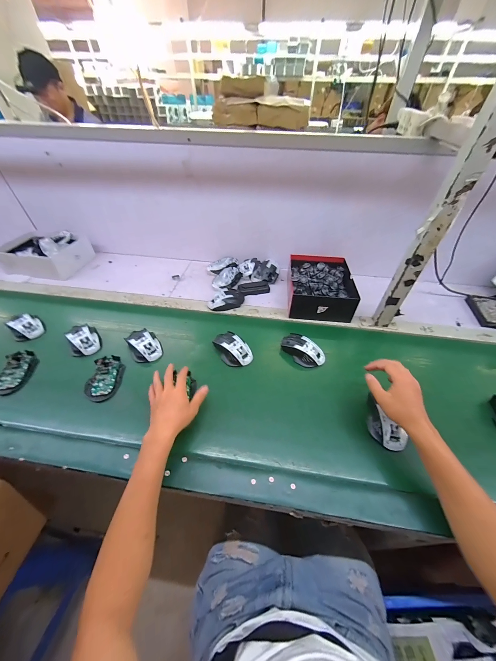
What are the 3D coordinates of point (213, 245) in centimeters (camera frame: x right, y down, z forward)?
(-20.1, -49.9, 138.9)

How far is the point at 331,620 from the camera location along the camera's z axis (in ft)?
1.264

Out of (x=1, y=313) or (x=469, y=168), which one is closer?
(x=469, y=168)

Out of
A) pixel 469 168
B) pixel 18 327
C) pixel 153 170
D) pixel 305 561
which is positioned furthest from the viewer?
pixel 153 170

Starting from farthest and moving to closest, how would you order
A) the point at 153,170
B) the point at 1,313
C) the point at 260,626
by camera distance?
1. the point at 153,170
2. the point at 1,313
3. the point at 260,626

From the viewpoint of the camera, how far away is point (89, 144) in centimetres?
96.4

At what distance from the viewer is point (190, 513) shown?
0.802 m

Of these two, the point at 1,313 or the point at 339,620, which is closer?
the point at 339,620

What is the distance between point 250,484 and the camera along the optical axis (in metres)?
0.413

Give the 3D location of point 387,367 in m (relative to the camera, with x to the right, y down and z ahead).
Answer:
(0.262, 0.068, 0.443)

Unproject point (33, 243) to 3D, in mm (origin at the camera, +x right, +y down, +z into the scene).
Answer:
(-784, -320, 864)

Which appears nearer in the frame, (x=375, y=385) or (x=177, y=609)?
(x=375, y=385)

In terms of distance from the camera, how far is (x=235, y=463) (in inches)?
17.39

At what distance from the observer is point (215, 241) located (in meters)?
1.367

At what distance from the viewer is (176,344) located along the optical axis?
2.092 ft

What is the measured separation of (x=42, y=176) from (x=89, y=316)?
26.44 inches

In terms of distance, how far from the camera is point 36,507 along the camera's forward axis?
0.557 metres

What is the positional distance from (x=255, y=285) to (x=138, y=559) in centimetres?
68.6

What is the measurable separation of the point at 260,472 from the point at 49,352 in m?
0.594

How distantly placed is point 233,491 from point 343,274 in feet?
2.199

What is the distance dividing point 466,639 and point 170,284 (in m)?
1.173

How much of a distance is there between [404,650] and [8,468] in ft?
3.065

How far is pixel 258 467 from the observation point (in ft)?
1.419
